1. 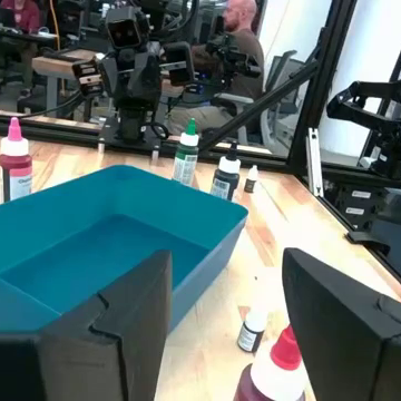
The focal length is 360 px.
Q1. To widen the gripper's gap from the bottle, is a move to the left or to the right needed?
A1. Right

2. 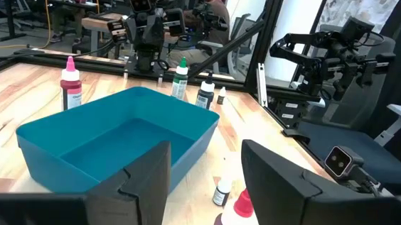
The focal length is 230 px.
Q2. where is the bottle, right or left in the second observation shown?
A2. Left

